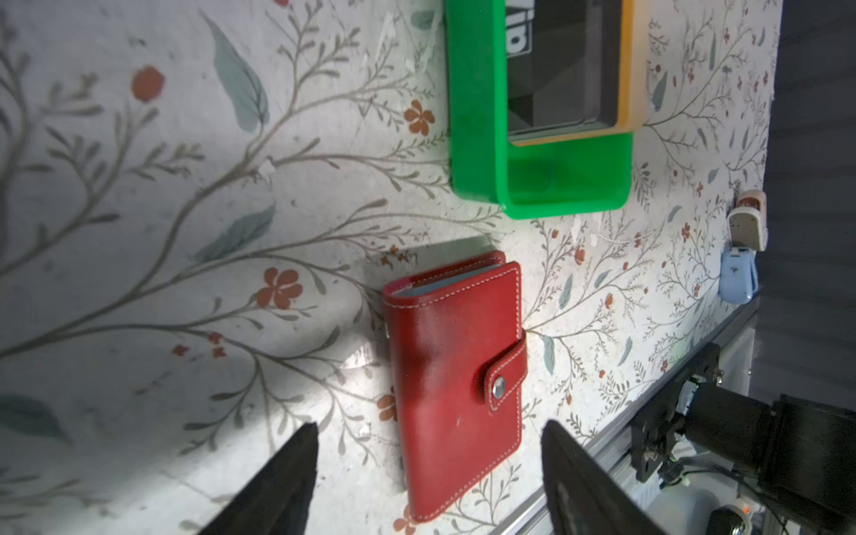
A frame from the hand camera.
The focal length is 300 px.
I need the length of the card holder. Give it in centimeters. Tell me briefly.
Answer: Best guess, 10.7 cm.
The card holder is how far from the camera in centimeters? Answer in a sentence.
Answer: The card holder sits about 13.6 cm away.
